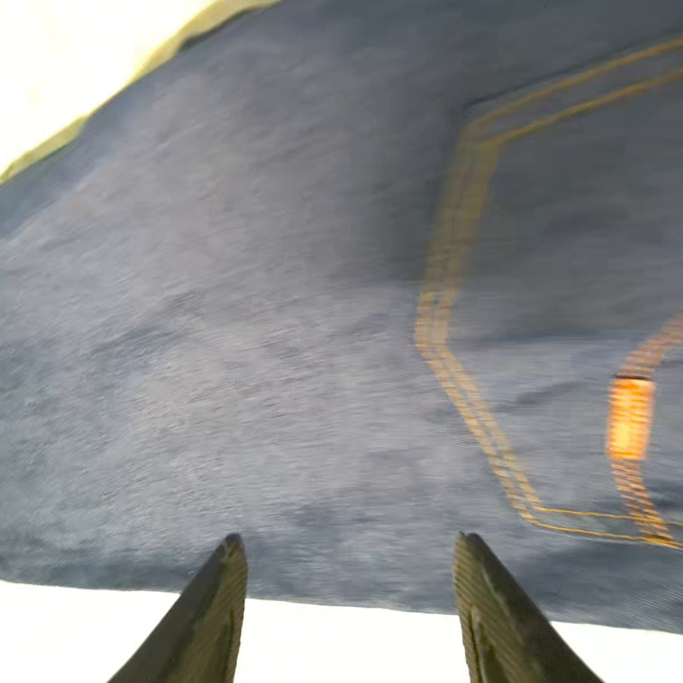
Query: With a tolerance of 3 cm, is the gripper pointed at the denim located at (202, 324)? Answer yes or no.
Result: No
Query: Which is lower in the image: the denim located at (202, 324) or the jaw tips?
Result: The jaw tips
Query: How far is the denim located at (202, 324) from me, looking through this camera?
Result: Approx. 18.2 cm
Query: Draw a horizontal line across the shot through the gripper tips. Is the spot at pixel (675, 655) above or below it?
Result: Below
